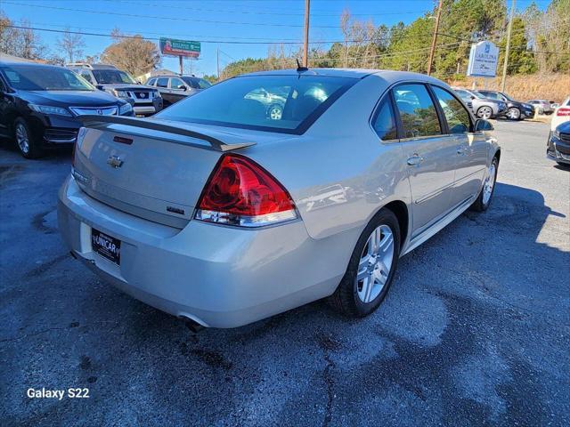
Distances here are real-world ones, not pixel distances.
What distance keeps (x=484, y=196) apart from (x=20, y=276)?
4.80 meters

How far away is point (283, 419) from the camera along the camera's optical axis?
1.78 meters

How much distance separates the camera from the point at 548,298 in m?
2.90

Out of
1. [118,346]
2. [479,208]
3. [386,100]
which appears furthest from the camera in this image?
[479,208]

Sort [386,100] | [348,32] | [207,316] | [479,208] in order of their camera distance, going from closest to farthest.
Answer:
1. [207,316]
2. [386,100]
3. [479,208]
4. [348,32]

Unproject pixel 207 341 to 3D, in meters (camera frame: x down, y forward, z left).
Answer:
(0.73, 2.28, 0.44)

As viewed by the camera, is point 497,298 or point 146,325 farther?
point 497,298

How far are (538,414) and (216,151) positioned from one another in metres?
1.89

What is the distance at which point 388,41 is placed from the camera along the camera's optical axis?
7200 cm

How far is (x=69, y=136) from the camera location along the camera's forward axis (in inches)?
259

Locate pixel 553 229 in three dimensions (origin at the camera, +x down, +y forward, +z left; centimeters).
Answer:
(17, 438, -295)

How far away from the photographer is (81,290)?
2.76 m

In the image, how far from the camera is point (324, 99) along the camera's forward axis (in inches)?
95.3

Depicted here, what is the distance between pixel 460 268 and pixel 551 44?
61.8 m

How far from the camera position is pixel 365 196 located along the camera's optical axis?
219cm

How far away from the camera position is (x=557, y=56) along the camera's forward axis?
50.0m

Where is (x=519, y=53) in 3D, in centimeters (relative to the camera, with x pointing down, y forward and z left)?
(-2081, 5197, -3055)

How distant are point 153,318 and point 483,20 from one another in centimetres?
7290

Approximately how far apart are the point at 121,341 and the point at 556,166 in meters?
9.10

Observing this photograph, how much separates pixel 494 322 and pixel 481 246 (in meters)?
1.40

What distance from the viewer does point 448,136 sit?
3336mm

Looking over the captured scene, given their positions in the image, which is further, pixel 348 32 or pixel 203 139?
pixel 348 32

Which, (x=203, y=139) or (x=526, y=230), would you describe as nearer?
(x=203, y=139)
